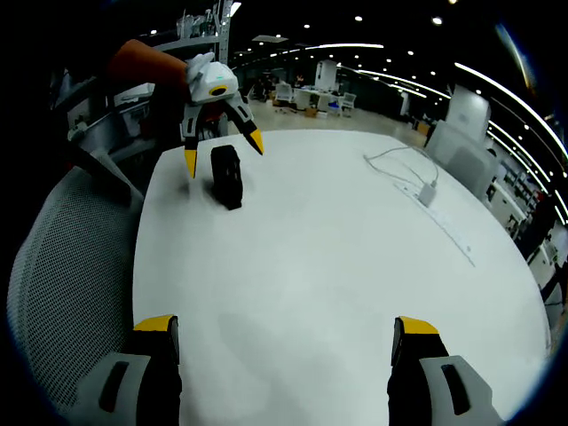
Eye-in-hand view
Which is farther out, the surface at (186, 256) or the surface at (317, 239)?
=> The surface at (317, 239).
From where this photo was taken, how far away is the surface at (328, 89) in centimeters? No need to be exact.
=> Looks like 408 cm.
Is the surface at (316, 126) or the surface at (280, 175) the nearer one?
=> It's the surface at (280, 175).
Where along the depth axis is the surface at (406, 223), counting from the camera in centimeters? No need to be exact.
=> The depth is 30 cm.
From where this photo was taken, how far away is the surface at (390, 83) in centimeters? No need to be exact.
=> It's roughly 359 cm from the lens.
